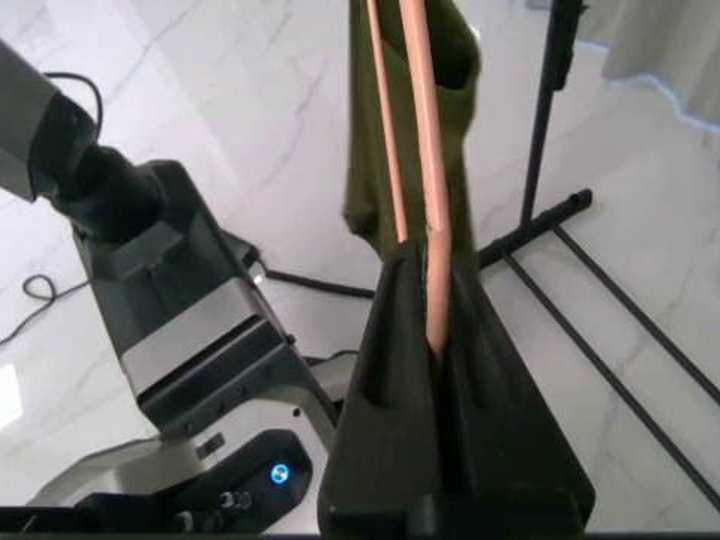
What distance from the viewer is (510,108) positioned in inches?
53.84

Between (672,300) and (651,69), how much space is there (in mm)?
698

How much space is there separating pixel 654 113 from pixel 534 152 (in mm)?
636

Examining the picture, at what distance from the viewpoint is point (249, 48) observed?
66.45 inches

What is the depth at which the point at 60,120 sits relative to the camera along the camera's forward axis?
0.426 meters

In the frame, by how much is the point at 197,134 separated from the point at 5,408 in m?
0.905

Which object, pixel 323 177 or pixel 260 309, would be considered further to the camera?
pixel 323 177

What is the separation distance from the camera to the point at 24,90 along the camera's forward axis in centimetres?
40.1

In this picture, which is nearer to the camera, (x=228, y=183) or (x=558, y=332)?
(x=558, y=332)

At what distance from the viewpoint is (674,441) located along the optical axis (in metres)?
0.893

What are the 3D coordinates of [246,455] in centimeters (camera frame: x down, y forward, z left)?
(16.0, 42.0, 9.8)

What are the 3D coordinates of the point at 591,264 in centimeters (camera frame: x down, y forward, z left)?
(-1.3, 108.7, -53.5)

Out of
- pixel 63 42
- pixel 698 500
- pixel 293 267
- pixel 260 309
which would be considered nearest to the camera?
pixel 260 309

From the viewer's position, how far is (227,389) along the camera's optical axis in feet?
1.531

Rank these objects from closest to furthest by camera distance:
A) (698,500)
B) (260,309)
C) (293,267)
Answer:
(260,309)
(698,500)
(293,267)

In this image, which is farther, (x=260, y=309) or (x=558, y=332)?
(x=558, y=332)

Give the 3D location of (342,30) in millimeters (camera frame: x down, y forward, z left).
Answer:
(-820, 1646, 59)

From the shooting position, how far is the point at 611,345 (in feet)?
3.291

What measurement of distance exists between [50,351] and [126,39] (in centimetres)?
125.6

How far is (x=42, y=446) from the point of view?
1.111 m

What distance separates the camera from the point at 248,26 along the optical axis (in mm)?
1749

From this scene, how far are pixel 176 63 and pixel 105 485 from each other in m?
1.685

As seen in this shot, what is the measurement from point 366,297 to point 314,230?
25.3cm
